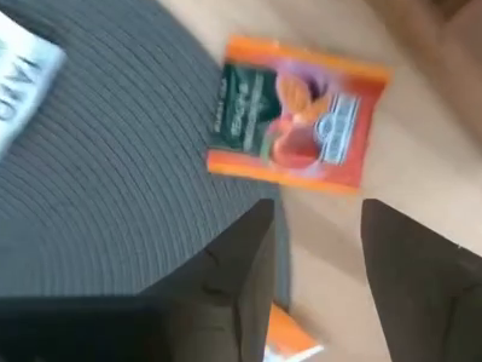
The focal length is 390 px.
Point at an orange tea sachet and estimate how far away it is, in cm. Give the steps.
Pixel: (301, 93)
Edge pixels: (219, 102), (369, 129)
Span in the image = √((369 − 219)² + (129 − 102)²) = 152 px
Actual span ≈ 7.2 cm
Distance from the camera = focal length × actual span / span in the image = 390 × 7.2 / 152 = 18.5 cm
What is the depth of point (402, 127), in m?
0.19
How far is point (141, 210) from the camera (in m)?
0.21
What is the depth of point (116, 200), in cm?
20.6
